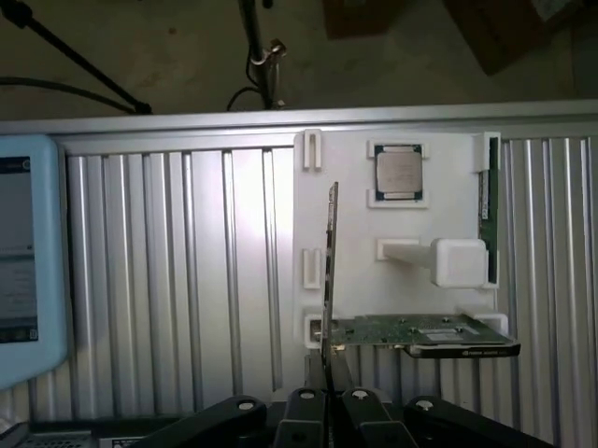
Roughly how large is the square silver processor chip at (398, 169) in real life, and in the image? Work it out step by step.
True span ≈ 5.0 cm
Edge pixels: (398, 146), (398, 199)
Span in the image = 199 − 146 = 53 px
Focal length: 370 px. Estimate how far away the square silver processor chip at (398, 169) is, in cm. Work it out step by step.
Distance from the camera = focal length × true span / span in the image = 370 × 5.0 / 53 = 34.9 cm
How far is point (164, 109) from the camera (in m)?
1.20
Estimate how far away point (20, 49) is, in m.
1.20
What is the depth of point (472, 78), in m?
1.24
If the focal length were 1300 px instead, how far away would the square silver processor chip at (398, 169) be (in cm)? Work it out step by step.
Distance from the camera = focal length × true span / span in the image = 1300 × 5.0 / 53 = 122.6 cm
